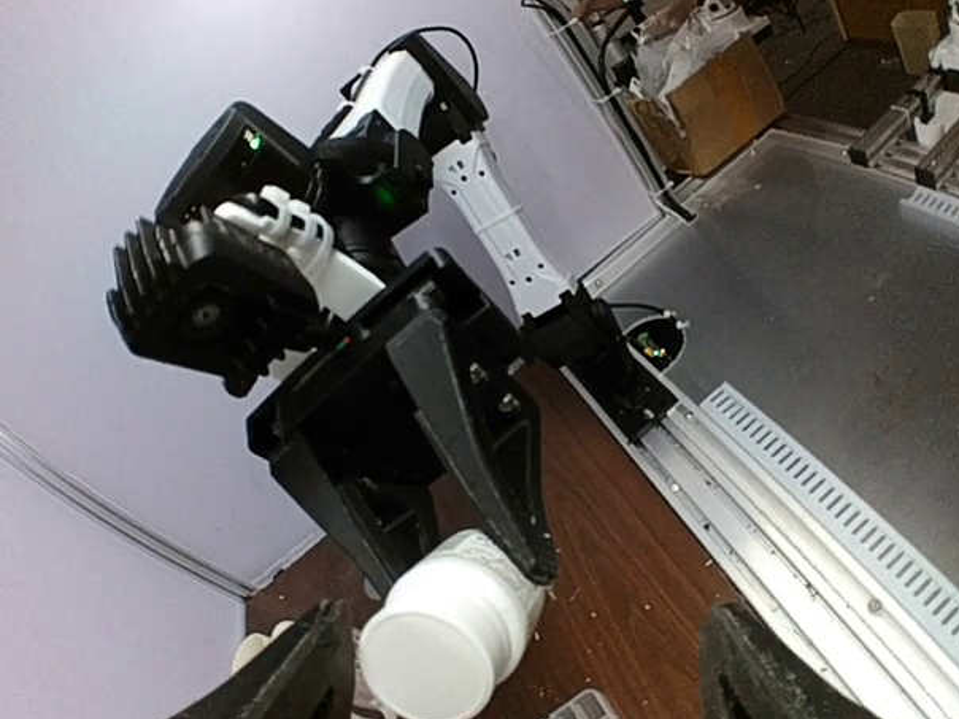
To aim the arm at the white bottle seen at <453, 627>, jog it 1.4 cm to the left and 0.3 cm up.
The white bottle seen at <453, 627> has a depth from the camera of 9.1 cm.
